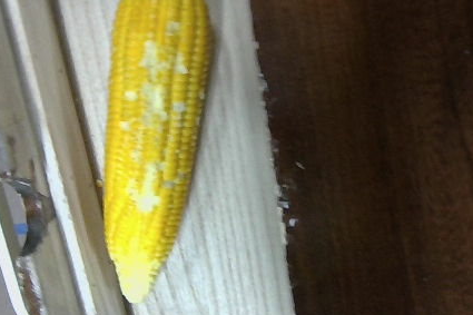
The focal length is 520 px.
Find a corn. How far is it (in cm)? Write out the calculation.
Position in the image: (163, 29)
Endpoints: (107, 139), (194, 145)
Apparent span = √((194 − 107)² + (145 − 139)²) = 87 px
Physical span ≈ 4.6 cm
Distance from the camera = focal length × physical span / apparent span = 520 × 4.6 / 87 = 27.5 cm
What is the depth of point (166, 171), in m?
0.272
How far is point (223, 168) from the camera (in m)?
0.314
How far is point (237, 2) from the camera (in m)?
0.293
